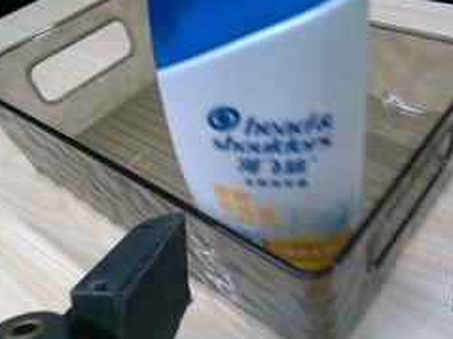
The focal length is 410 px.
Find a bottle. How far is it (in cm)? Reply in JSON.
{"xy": [260, 42], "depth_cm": 9.0}
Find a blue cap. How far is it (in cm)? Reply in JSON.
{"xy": [205, 14], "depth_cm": 9.2}
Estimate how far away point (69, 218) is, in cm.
26.3
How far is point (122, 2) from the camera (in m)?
0.30
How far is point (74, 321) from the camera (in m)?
0.07
